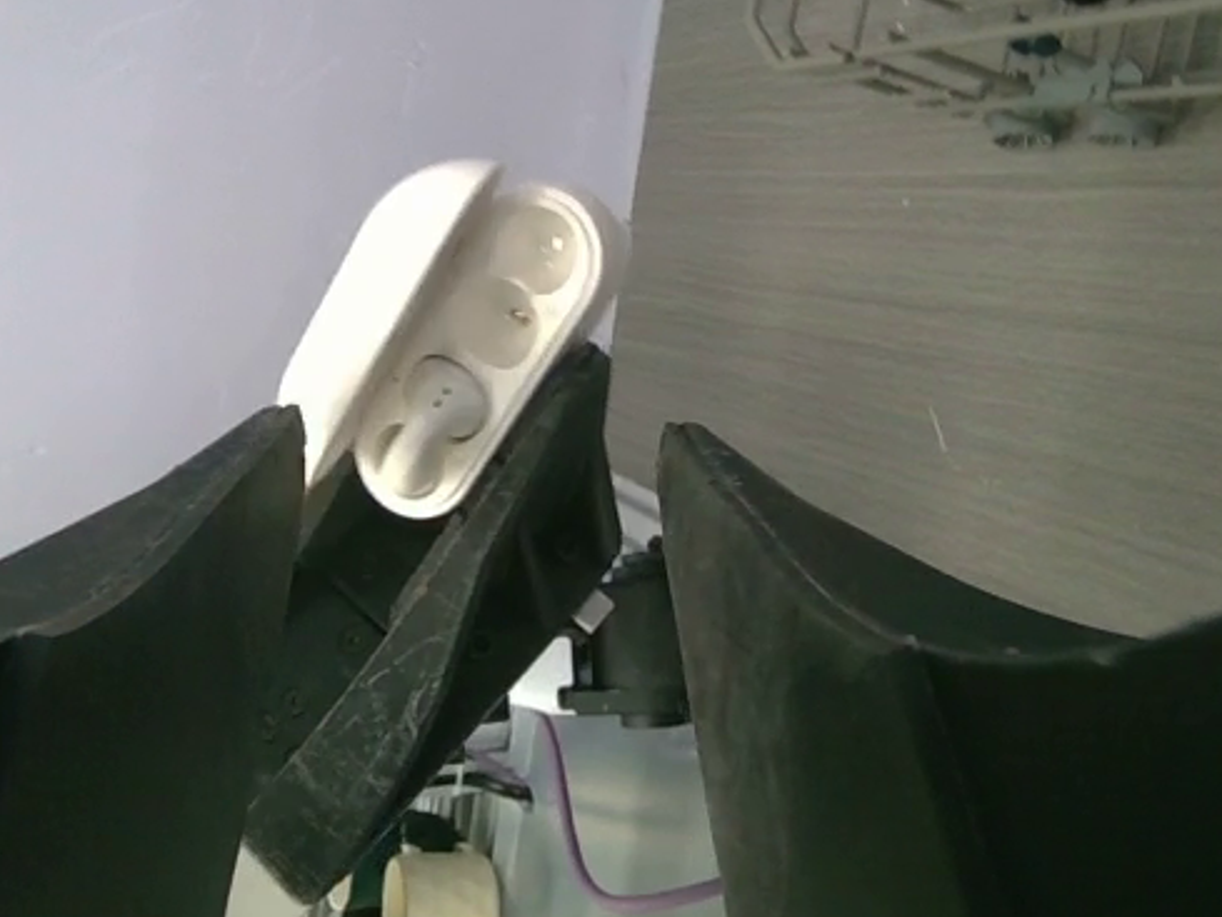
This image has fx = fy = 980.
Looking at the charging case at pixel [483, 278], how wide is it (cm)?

3.9 centimeters

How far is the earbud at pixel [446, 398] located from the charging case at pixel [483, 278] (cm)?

2.2 centimeters

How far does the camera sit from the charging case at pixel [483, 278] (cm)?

16.8 centimeters

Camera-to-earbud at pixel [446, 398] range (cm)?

17.1 centimeters

